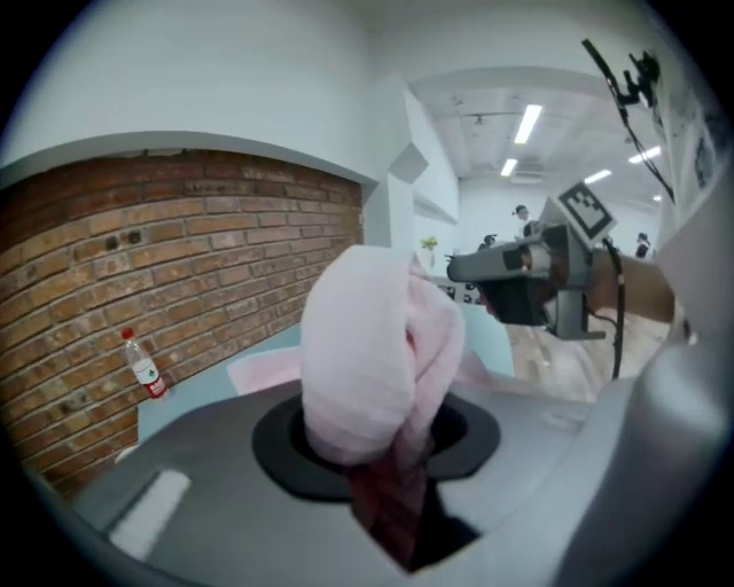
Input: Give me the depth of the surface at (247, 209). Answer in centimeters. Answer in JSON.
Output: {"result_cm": 49.9}
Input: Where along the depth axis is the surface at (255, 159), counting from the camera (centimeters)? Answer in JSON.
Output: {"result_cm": 47.6}
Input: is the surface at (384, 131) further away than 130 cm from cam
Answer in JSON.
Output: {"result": false}
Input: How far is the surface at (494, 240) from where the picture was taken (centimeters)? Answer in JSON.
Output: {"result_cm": 211.6}
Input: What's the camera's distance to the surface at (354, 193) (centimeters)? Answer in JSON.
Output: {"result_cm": 97.3}
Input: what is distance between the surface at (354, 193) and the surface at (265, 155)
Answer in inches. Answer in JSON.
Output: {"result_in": 23.4}
